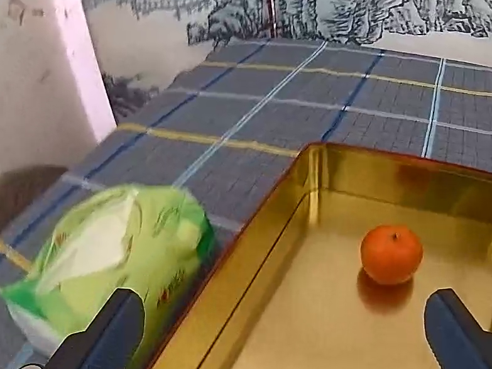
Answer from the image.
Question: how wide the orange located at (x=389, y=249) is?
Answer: 3.9 cm

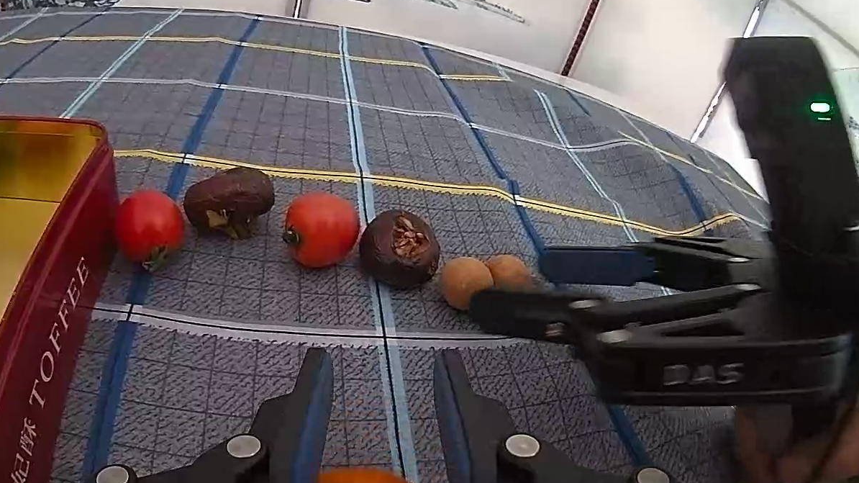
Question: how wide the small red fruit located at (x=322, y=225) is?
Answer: 3.1 cm

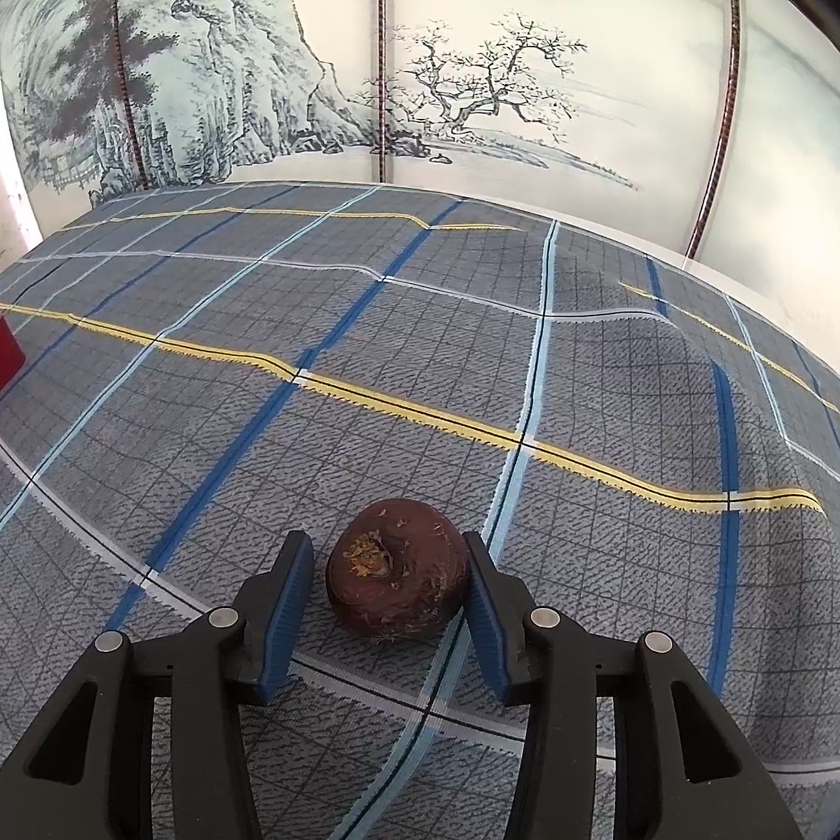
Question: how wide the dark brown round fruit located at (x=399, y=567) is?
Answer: 3.6 cm

